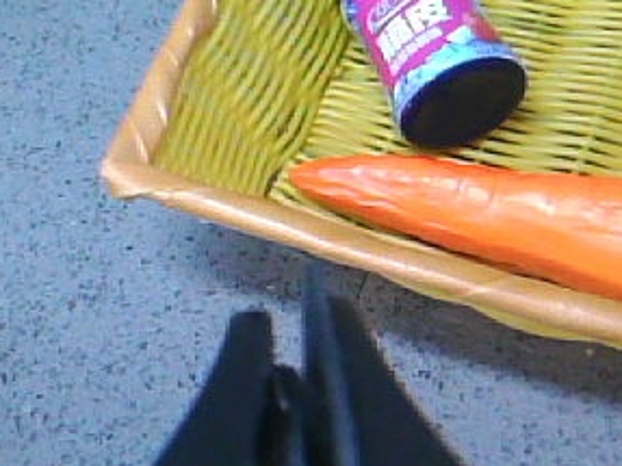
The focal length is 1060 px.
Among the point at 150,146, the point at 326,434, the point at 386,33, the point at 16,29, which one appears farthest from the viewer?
the point at 16,29

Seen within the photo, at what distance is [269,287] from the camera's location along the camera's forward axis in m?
0.365

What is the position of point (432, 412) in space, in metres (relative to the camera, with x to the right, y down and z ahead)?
(0.037, 0.055, 0.343)

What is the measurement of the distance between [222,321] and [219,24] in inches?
3.89

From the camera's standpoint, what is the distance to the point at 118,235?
1.235 feet

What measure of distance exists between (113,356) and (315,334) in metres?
0.257

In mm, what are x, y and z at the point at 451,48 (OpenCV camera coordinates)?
(46, -60, 347)

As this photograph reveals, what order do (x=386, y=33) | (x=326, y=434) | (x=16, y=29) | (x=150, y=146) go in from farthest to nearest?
(x=16, y=29), (x=386, y=33), (x=150, y=146), (x=326, y=434)

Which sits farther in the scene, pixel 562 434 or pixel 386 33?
pixel 386 33

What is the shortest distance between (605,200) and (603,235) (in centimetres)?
1.1

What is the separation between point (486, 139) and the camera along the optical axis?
0.386 metres

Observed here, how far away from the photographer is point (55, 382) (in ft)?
1.144

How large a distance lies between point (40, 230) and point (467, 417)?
0.159m

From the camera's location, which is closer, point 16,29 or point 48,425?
point 48,425

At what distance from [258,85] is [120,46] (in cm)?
8.6

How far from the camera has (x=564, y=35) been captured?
416 millimetres

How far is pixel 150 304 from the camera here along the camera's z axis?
0.362 meters

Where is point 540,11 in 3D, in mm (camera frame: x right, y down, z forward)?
(92, -88, 423)

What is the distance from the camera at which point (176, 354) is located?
353mm

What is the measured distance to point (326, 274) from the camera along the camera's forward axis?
0.340 meters

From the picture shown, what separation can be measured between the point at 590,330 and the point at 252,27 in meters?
0.156

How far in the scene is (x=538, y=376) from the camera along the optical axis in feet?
1.144

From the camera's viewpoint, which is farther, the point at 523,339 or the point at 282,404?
the point at 523,339
